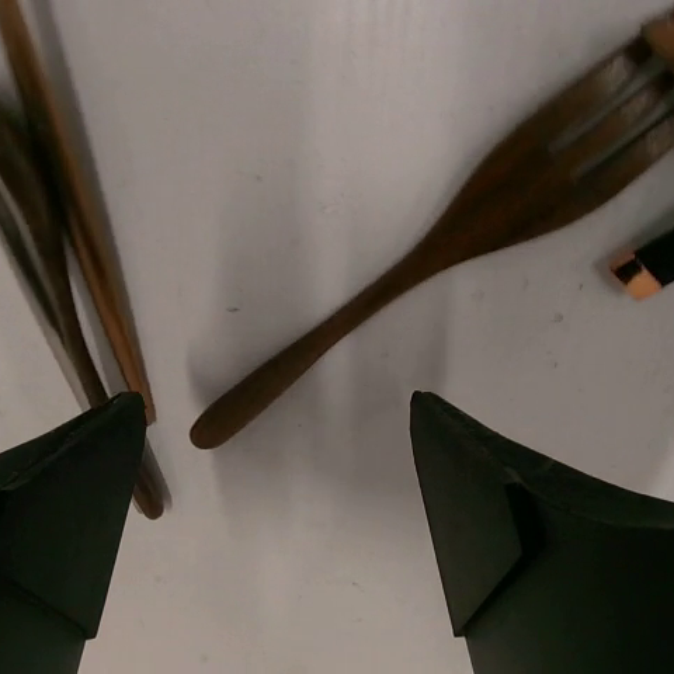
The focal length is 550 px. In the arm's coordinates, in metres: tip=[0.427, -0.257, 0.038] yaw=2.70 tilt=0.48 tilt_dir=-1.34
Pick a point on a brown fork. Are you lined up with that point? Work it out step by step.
Brown fork: at (573, 155)
Going straight down, the gripper lands at: (291, 374)
Error right in the image: about 0.061 m
Error up in the image: about 0.067 m
Image right, in the arm's axes = (cos(yaw), sin(yaw)) = (cos(2.70), sin(2.70)) = (-0.904, 0.427)
Image up, in the arm's axes = (-sin(yaw), cos(yaw)) = (-0.427, -0.904)
Move = error right * image right + error up * image up = 0.061 * (-0.904, 0.427) + 0.067 * (-0.427, -0.904) = (-0.084, -0.035) m
New position = tip + move = (0.427, -0.257) + (-0.084, -0.035) = (0.343, -0.292) m
Distance to move = sqrt((-0.084)^2 + (-0.035)^2) = 0.091 m
Lined up (within 0.02 m)? 0.091 >= 0.02, so no
